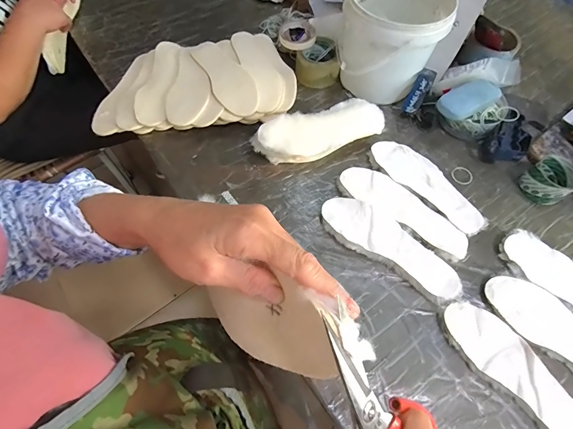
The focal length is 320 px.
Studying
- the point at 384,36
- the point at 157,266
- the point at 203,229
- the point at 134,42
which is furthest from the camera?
the point at 157,266

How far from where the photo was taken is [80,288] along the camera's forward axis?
4.273 ft

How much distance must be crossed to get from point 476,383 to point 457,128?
0.492 metres

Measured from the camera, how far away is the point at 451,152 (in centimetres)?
69.1

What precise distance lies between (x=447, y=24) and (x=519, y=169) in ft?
1.095

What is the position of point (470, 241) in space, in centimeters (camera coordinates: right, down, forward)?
(34.0, 4.9, 59.6)

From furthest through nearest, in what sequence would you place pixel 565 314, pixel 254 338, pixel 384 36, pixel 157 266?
1. pixel 157 266
2. pixel 384 36
3. pixel 565 314
4. pixel 254 338

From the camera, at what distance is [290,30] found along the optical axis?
0.781 meters

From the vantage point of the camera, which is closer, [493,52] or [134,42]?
[493,52]

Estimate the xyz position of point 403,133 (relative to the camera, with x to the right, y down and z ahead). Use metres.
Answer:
(0.258, -0.179, 0.713)

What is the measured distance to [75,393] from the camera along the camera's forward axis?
0.644ft

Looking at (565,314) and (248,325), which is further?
(565,314)

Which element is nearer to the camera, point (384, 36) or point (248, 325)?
point (248, 325)

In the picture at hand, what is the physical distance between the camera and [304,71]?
0.734 metres

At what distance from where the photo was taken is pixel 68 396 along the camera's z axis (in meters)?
0.193

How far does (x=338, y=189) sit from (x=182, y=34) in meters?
0.604

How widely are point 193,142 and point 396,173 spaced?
429 millimetres

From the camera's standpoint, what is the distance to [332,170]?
66.4 centimetres

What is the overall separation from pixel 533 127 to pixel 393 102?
30.5cm

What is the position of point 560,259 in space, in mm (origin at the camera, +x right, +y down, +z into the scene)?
(478, 78, 563)

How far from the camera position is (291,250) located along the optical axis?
0.198 m

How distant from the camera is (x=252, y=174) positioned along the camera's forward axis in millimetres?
652

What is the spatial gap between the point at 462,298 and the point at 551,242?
0.225m
